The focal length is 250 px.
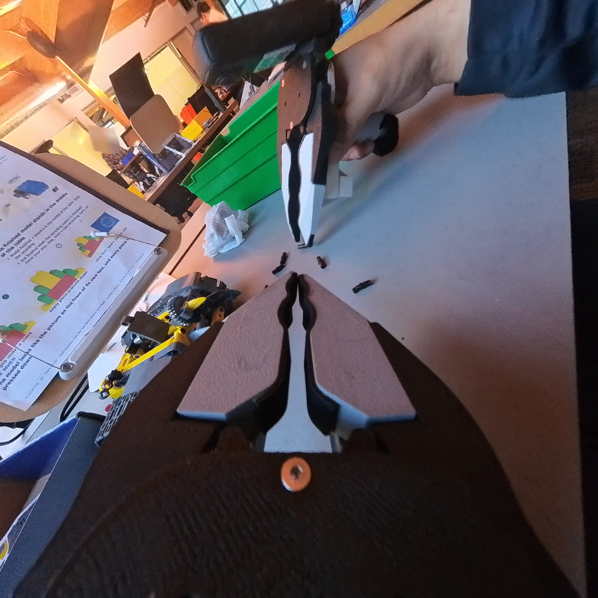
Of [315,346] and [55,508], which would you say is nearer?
[315,346]

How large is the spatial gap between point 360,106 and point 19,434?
801 millimetres

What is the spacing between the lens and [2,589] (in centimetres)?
16.3

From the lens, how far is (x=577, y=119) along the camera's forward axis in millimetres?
990

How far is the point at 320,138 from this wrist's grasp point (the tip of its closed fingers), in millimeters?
133

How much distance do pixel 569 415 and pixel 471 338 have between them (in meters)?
0.05

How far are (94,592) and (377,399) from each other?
62 millimetres

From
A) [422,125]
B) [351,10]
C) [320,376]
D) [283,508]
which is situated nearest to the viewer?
[283,508]

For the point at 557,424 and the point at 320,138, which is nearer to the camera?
the point at 557,424

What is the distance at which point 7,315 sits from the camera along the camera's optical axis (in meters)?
0.31

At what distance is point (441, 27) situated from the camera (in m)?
0.20

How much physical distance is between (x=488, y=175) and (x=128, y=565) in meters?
0.27

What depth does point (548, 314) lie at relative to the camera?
126mm

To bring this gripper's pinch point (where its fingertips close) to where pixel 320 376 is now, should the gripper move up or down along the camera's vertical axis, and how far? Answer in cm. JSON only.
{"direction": "down", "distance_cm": 3.8}

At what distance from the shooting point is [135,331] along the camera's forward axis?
0.22 meters

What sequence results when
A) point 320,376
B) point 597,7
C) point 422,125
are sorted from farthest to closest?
1. point 422,125
2. point 597,7
3. point 320,376

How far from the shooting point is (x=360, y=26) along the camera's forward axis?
44.9cm

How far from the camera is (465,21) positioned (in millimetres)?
198

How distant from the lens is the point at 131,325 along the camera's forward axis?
0.739ft

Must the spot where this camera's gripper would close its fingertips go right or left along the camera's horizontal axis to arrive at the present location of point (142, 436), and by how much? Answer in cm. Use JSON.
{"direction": "left", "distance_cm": 3.7}

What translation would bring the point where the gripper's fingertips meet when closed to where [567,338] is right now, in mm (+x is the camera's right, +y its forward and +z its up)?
(126, -35, -33)

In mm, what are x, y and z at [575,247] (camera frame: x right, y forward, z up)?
(177, 161, 33)

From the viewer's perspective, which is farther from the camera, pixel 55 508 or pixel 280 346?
pixel 55 508

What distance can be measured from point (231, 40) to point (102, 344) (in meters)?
0.37

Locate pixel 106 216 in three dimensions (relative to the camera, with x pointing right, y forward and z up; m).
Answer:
(-0.297, 0.387, 0.128)

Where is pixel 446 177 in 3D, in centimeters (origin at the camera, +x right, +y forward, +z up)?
(13.1, 22.2, 10.8)

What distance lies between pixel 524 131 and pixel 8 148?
0.63 m
